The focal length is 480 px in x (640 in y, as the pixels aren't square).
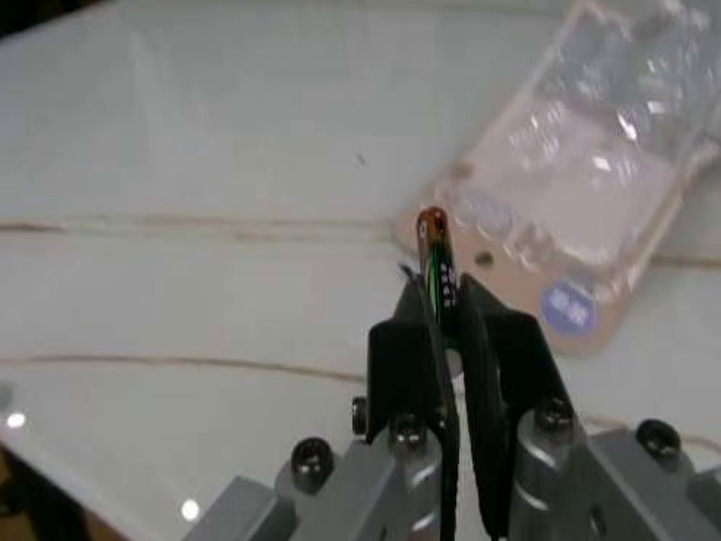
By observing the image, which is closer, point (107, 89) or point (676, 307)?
point (676, 307)

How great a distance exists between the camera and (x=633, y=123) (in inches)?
8.47

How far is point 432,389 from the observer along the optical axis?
93 millimetres

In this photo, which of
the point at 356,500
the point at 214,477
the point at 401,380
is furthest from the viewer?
the point at 214,477

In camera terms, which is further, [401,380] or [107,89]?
[107,89]

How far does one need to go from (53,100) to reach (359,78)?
0.731ft

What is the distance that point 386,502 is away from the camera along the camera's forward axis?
0.242 feet

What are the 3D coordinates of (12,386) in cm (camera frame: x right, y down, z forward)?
(-13.1, 3.3, 18.5)

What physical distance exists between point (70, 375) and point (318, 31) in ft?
1.017

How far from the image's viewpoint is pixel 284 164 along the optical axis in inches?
10.73

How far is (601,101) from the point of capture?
0.747ft

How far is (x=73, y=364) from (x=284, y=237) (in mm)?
93

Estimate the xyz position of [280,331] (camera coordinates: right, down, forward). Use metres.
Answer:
(-0.031, 0.018, 0.186)

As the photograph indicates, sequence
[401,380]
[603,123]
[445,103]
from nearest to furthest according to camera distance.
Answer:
[401,380] → [603,123] → [445,103]

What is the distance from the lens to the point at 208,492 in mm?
144

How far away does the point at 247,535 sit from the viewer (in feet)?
0.223

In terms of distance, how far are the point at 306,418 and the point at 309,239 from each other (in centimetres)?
8.2

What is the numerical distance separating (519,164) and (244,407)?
0.152 m

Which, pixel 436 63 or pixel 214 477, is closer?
pixel 214 477

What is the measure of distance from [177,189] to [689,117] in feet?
0.824

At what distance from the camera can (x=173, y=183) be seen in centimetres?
27.0

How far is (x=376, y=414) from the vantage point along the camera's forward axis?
0.292 feet

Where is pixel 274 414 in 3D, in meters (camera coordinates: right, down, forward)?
(-0.029, 0.037, 0.161)
